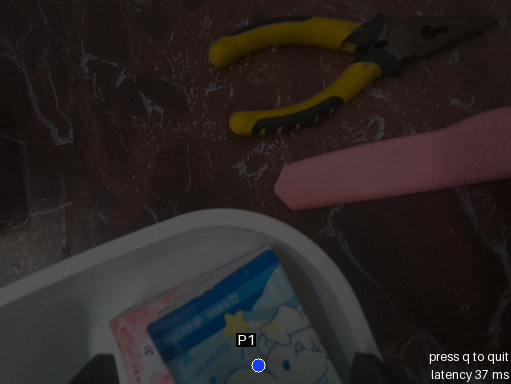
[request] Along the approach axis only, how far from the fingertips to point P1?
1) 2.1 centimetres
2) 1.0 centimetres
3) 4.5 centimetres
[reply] 2)
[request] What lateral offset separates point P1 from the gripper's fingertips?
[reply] Right: 0.8 centimetres.
